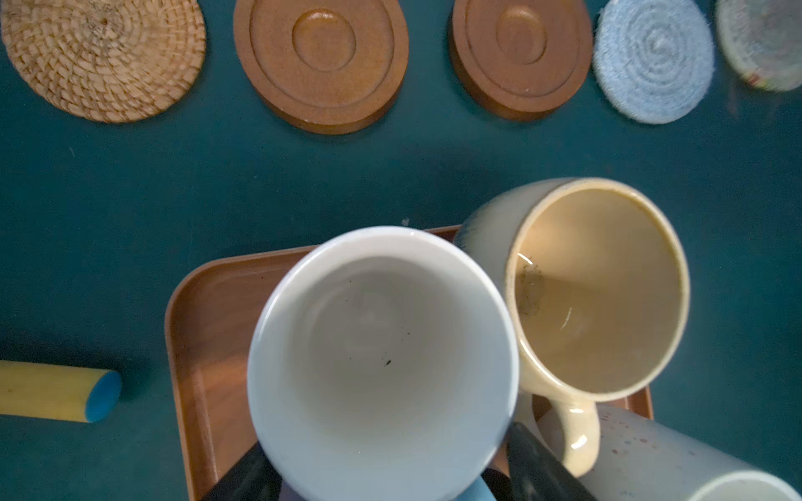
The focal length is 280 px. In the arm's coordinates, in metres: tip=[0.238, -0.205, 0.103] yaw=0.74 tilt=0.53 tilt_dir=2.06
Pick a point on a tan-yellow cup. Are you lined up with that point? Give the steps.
Tan-yellow cup: pixel (574, 246)
Where the gripper would land: (372, 365)
Offset right in the picture ≈ 0.100 m
Offset up in the picture ≈ 0.068 m
Picture right, in the arm's axes = (cos(yaw), sin(yaw)) = (cos(0.74), sin(0.74)) = (0.738, 0.674)
Picture up, in the arm's axes = (-sin(yaw), cos(yaw)) = (-0.674, 0.738)
Move = offset right × picture right + offset up × picture up = 0.100 × (0.738, 0.674) + 0.068 × (-0.674, 0.738) = (0.028, 0.118) m
Goal = tip + move = (0.238, -0.205) + (0.028, 0.118) = (0.266, -0.087) m
Length of the move = √(0.028² + 0.118²) = 0.121 m
Lined up (within 0.02 m)? 0.121 ≥ 0.02, so no
